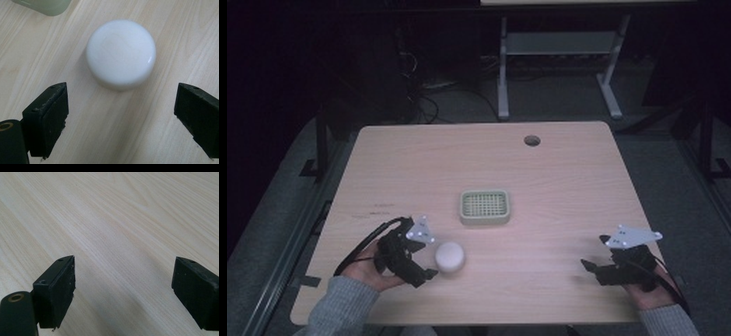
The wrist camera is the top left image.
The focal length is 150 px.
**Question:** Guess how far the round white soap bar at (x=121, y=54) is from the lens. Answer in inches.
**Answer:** approximately 5.2 inches

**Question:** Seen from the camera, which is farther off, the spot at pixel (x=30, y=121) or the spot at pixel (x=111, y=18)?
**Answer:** the spot at pixel (x=111, y=18)

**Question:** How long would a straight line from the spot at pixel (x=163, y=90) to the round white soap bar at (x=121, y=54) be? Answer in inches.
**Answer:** approximately 2.5 inches

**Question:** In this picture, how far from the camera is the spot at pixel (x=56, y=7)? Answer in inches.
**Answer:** approximately 6.8 inches

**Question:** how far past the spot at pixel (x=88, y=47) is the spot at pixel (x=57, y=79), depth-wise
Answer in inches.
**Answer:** approximately 1.2 inches

